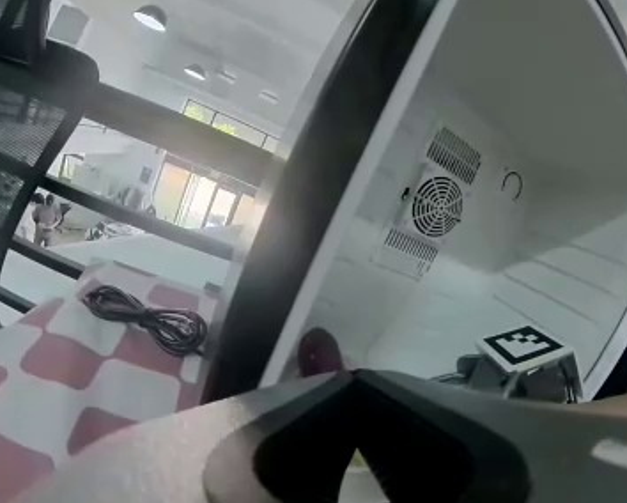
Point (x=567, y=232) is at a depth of 297 mm.
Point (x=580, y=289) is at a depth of 262 mm.
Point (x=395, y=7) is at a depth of 74 mm.
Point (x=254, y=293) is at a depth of 100 mm.
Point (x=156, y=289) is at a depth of 455 mm.
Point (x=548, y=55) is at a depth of 139 mm.
